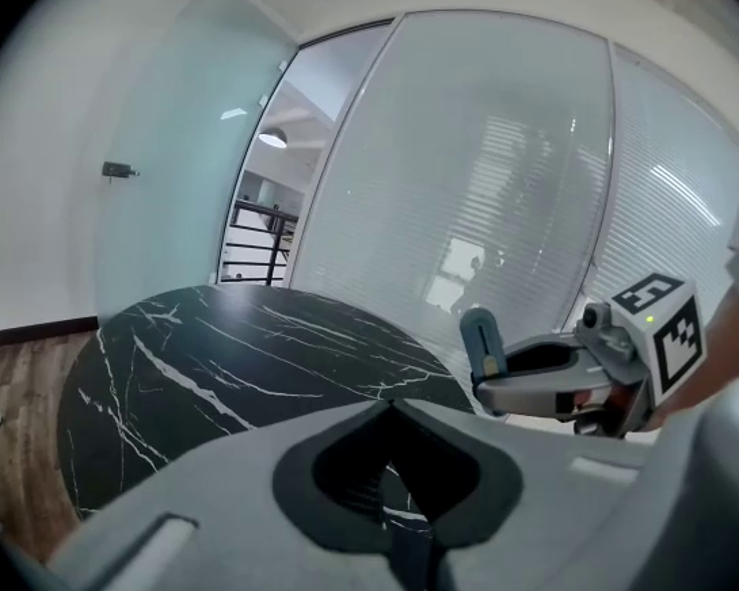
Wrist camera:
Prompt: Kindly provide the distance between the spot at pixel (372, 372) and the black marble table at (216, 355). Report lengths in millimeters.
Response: 312 millimeters

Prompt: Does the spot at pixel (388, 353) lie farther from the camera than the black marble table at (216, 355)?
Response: Yes

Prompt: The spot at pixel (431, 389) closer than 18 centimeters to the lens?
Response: No

